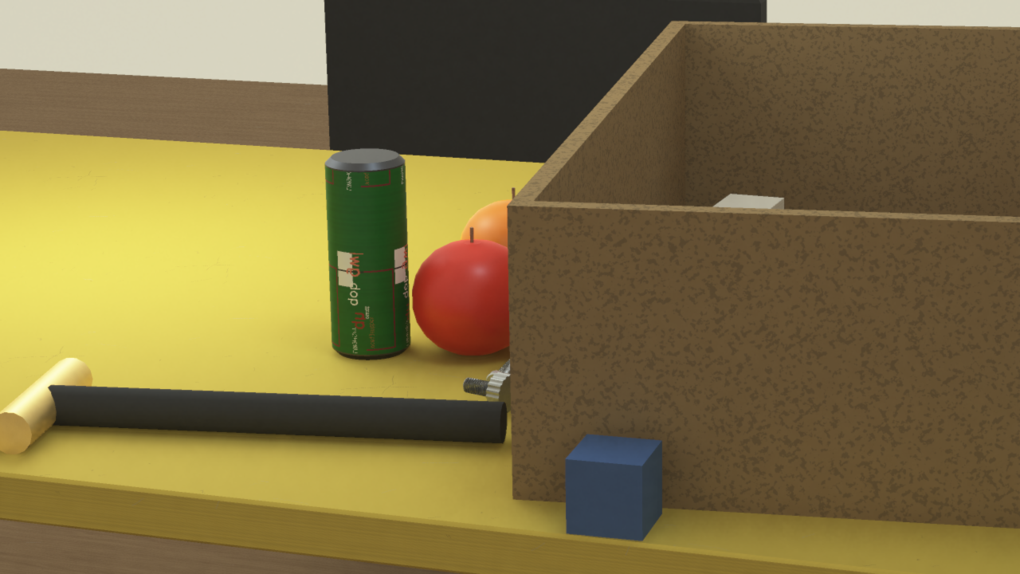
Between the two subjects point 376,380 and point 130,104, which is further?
point 130,104

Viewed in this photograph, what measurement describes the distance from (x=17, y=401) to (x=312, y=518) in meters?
0.224

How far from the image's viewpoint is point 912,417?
135.7 centimetres

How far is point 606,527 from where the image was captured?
4.454ft

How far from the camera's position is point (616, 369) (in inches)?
54.52

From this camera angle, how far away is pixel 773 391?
4.493ft

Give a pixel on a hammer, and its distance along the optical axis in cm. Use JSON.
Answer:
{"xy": [239, 412], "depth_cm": 152.3}

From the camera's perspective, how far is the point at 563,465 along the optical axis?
1407mm

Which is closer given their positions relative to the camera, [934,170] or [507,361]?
[507,361]

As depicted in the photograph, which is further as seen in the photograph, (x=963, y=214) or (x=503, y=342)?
(x=963, y=214)

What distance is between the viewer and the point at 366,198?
1.645m

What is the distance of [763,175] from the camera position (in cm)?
194.2

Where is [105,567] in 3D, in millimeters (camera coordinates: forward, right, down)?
(3358, -538, 373)

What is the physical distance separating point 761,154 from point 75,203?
0.590m

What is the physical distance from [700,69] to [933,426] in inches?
24.74

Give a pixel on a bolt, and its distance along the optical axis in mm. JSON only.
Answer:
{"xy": [491, 388], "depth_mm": 1560}

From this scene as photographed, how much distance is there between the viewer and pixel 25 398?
1527 millimetres

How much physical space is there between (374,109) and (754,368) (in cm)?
192.3

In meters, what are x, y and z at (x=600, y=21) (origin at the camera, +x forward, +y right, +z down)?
(3.113, 0.112, -0.328)
